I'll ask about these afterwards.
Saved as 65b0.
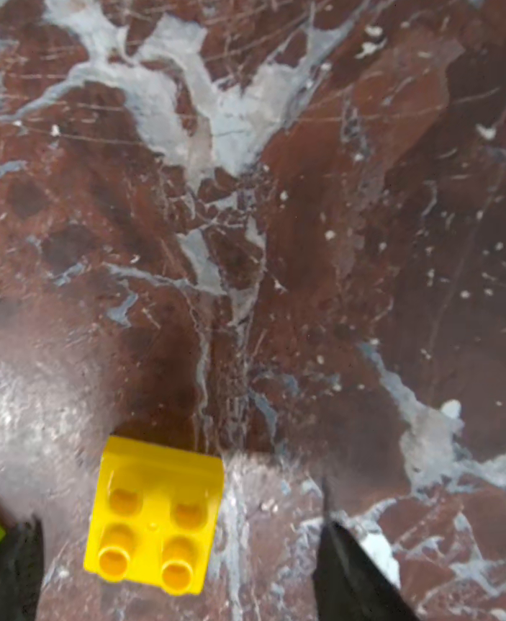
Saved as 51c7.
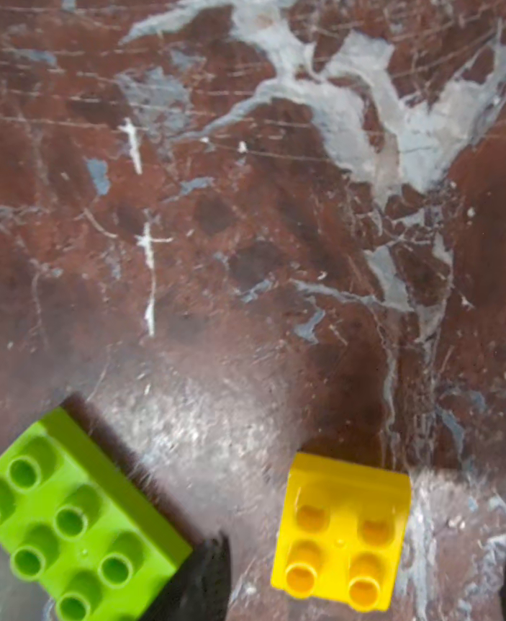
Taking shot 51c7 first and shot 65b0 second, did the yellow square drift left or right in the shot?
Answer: Left.
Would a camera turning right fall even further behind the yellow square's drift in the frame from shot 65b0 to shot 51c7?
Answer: No.
